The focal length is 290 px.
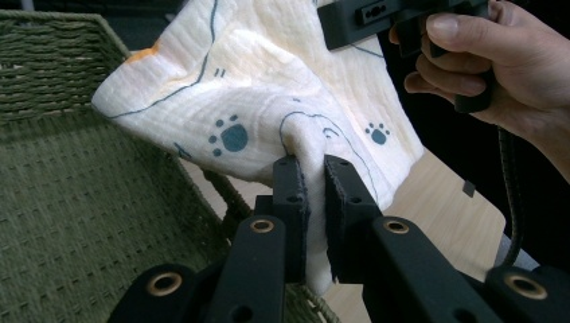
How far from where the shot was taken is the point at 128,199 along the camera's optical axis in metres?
0.291

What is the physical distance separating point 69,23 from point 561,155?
0.423 metres

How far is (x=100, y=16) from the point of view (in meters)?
0.282

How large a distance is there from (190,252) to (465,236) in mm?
428

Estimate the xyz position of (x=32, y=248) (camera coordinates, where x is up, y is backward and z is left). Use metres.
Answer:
(-0.070, -0.236, 0.205)

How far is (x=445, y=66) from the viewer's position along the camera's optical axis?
0.198 m

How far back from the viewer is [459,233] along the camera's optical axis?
1.533 ft

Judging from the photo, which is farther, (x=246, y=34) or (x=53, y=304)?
(x=53, y=304)

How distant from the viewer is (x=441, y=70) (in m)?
0.204

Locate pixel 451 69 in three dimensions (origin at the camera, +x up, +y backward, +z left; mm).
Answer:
(64, -200, -114)

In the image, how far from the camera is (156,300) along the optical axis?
5.1 centimetres

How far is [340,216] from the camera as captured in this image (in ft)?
0.255

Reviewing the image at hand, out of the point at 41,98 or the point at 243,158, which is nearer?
the point at 243,158

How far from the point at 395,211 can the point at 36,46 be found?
1.540 feet

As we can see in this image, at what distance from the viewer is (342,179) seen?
0.086 meters

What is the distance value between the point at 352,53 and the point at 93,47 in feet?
0.895

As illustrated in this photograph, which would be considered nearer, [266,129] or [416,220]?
[266,129]
